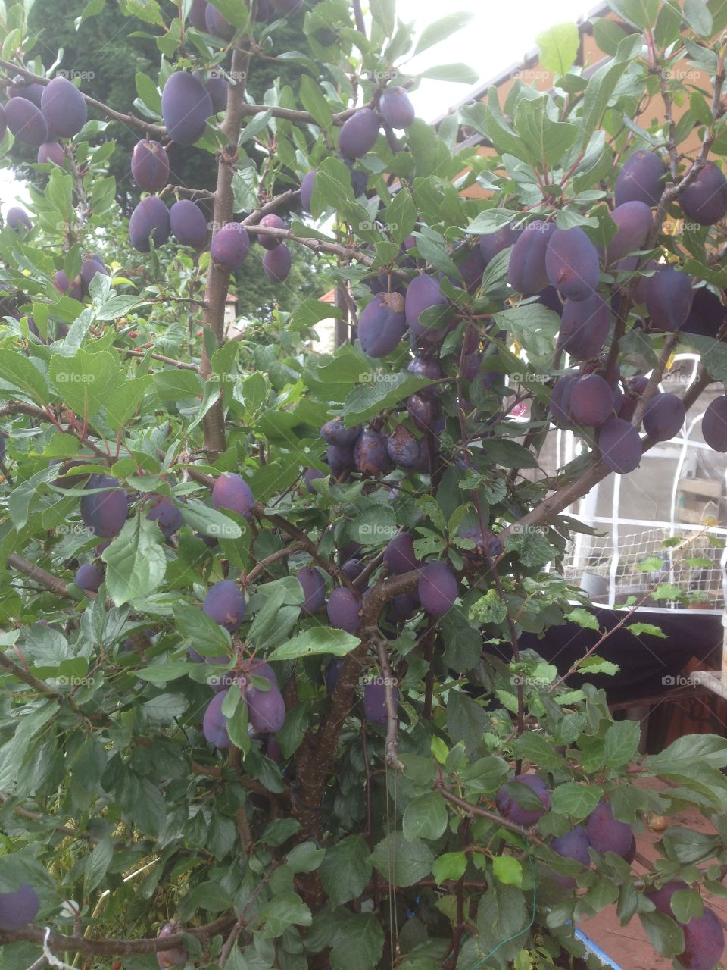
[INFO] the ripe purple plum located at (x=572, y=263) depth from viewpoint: 62.8cm.
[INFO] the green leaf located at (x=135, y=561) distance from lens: 61.3cm.
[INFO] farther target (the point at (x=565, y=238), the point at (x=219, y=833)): The point at (x=219, y=833).
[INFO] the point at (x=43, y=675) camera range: 73.7cm.
